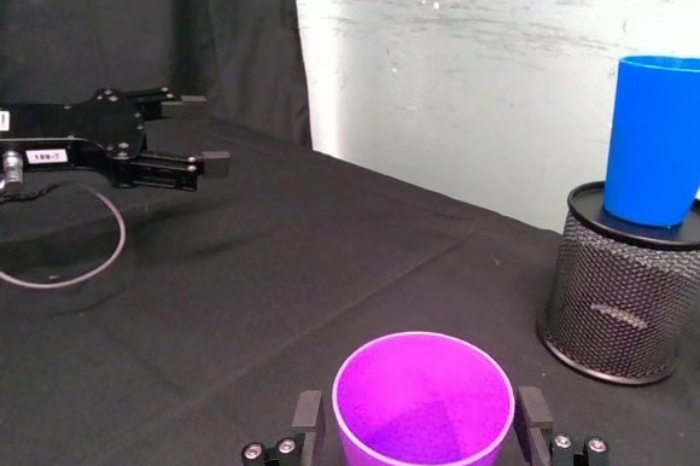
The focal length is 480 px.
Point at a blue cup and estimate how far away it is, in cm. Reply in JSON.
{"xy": [677, 104], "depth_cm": 22.3}
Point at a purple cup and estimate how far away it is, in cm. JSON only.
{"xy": [423, 400], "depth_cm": 16.9}
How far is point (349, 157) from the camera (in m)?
1.062
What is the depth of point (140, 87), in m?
0.758
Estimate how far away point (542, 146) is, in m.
0.748
